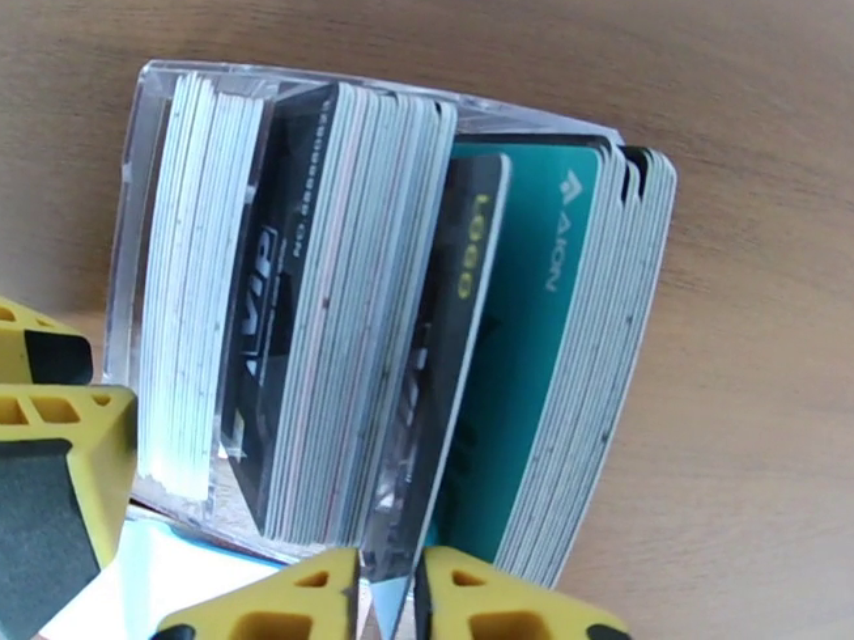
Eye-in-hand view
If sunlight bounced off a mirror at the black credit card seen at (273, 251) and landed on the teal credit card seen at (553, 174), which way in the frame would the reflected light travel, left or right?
right
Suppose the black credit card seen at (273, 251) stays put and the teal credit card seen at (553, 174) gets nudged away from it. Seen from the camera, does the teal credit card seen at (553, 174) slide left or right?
right
